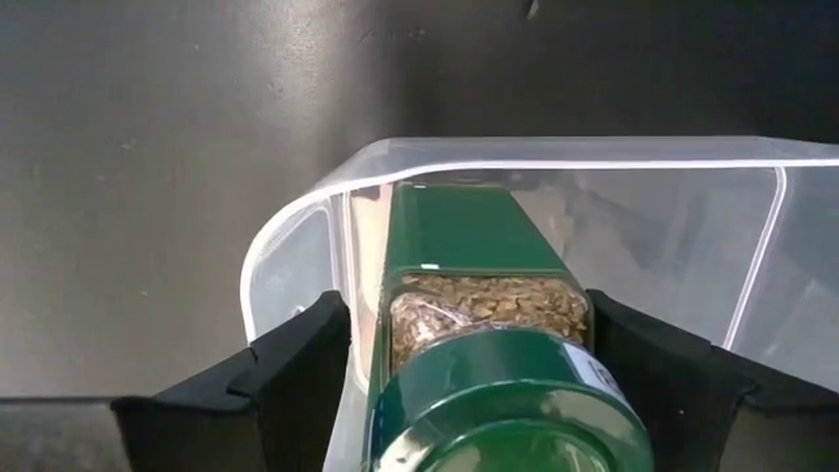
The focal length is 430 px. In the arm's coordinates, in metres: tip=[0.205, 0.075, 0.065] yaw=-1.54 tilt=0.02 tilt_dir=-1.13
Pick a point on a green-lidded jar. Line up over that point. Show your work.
Green-lidded jar: at (492, 334)
Spot straight below the gripper: (447, 239)
Offset right in the picture: about 0.001 m
Offset up in the picture: about 0.016 m (measured in the arm's xy plane; from this camera angle, the point appears below the landing spot)
Picture right, in the arm's axes = (cos(yaw), sin(yaw)) = (cos(-1.54), sin(-1.54)) = (0.031, -1.000)
Picture up, in the arm's axes = (-sin(yaw), cos(yaw)) = (1.000, 0.031)
Move = offset right * picture right + offset up * picture up = 0.001 * (0.031, -1.000) + 0.016 * (1.000, 0.031) = (0.016, -0.001) m
New position = tip + move = (0.205, 0.075) + (0.016, -0.001) = (0.221, 0.074) m
Distance to move = sqrt(0.016^2 + (-0.001)^2) = 0.016 m
Lined up before the move (within 0.02 m)? 0.016 < 0.02, so yes
